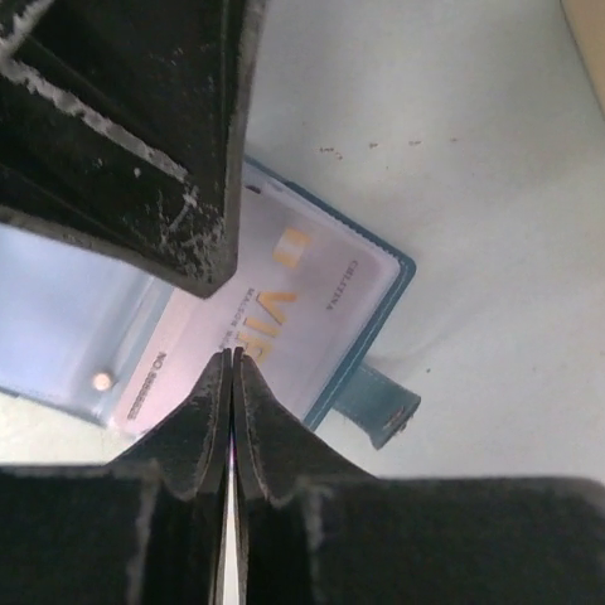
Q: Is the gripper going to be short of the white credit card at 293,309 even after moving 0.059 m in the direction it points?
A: no
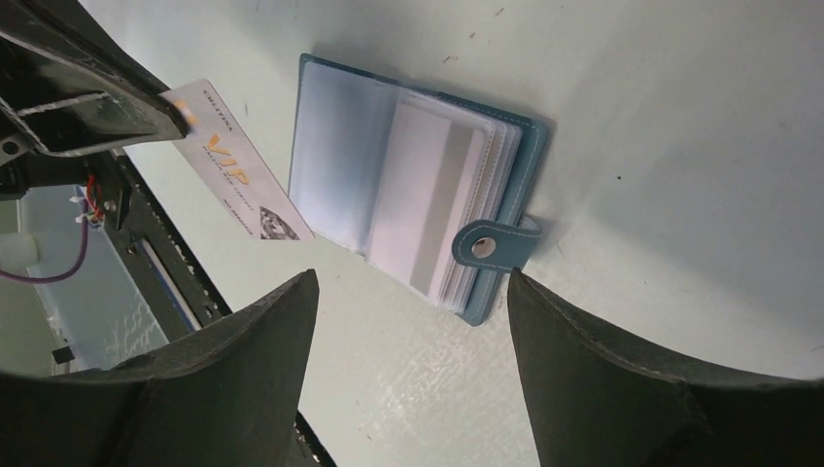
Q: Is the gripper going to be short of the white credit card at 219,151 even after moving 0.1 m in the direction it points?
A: no
